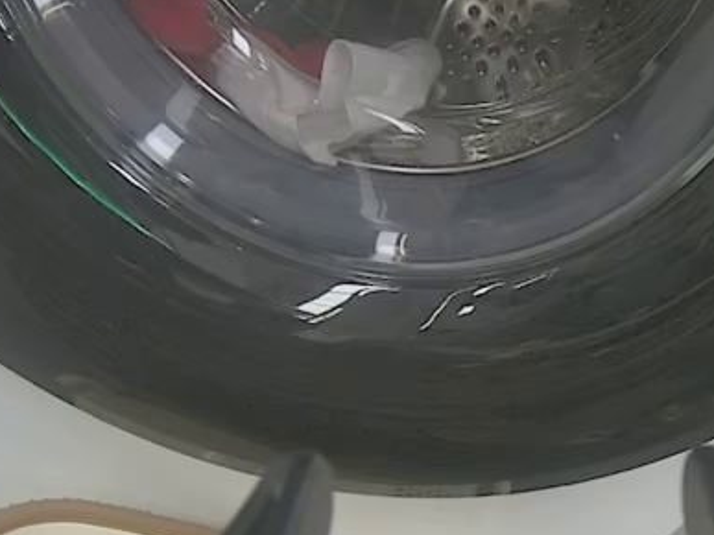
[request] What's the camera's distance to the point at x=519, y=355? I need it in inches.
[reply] In this image, the depth of the point at x=519, y=355 is roughly 14 inches.
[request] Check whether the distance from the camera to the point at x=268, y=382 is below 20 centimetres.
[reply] No
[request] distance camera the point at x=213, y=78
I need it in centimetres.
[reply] In camera coordinates, the point at x=213, y=78 has a depth of 44 centimetres.
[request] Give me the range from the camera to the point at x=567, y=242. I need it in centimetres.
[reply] Relative to the camera, the point at x=567, y=242 sits at a depth of 36 centimetres.
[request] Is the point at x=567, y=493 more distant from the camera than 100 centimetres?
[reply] No
